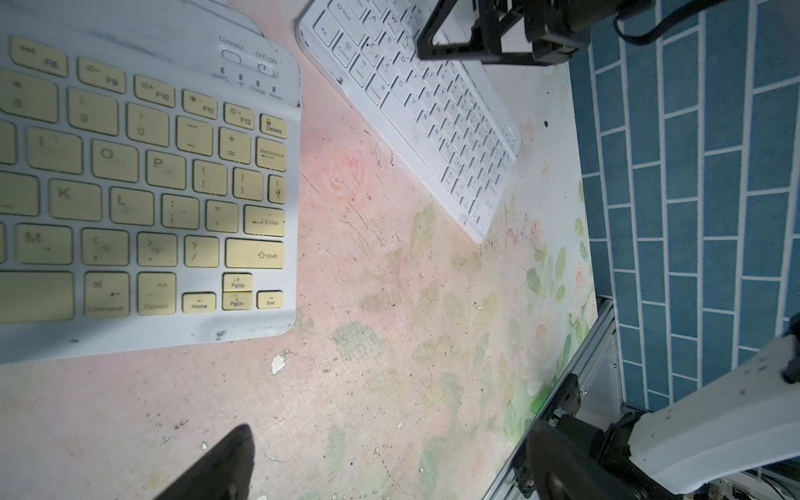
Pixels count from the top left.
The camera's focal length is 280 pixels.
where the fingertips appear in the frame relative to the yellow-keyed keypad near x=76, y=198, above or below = below
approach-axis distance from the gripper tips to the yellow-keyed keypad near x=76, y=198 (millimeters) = 48
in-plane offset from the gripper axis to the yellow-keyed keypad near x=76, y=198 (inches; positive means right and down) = [-4.9, -2.4]
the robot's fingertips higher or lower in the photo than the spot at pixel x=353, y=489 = higher
